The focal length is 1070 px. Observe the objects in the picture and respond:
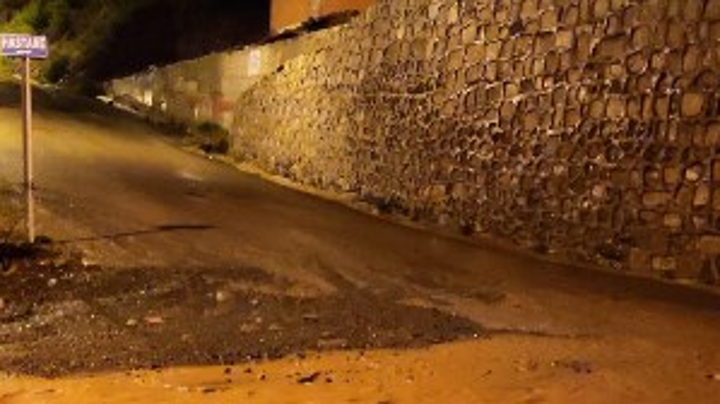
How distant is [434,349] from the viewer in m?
10.4

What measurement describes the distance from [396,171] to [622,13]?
642 centimetres

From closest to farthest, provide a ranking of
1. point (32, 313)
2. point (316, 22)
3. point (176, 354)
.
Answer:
point (176, 354) < point (32, 313) < point (316, 22)

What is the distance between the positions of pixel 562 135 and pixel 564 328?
17.4 feet

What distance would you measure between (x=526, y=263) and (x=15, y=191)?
9.12 meters

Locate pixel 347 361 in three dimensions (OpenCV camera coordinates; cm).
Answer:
(-11, 152, 1009)

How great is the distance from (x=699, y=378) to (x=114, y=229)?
1001 centimetres

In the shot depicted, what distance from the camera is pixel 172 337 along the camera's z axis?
11.3m

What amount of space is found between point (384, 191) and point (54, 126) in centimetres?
1236

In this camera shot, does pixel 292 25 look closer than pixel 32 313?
No

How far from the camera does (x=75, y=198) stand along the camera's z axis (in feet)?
61.3

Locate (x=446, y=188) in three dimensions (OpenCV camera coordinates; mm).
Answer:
(1509, -225, 18647)

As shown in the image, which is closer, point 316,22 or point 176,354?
point 176,354

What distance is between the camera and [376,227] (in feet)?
60.6

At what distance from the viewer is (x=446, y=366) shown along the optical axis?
9.70m

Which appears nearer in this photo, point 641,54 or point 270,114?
point 641,54

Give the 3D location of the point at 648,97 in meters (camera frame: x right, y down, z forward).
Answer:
(3.83, -1.38, 14.26)

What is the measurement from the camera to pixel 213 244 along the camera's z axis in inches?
622

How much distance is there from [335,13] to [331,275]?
1982 cm

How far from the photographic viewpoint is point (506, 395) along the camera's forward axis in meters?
8.65

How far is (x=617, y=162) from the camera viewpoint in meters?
14.7

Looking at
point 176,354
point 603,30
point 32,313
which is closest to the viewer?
point 176,354

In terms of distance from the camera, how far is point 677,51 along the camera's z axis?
1385 cm
